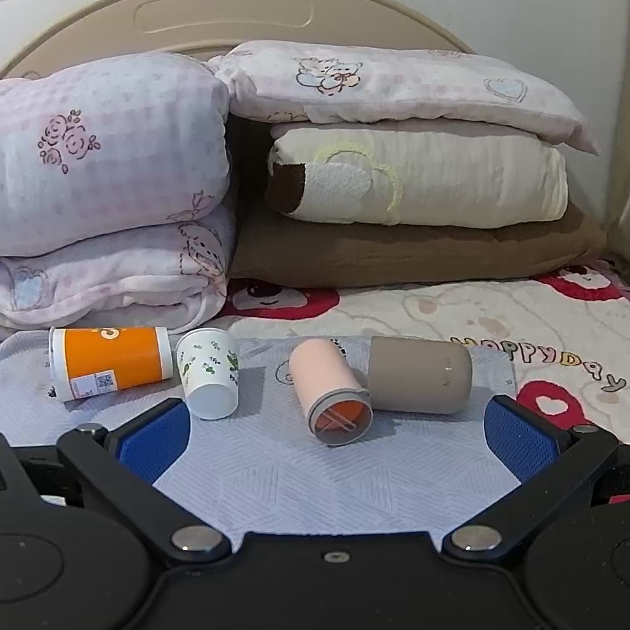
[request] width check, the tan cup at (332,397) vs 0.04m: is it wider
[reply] Yes.
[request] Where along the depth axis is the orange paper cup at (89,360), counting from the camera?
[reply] ~0.452m.
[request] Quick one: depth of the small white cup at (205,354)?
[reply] ~0.473m.
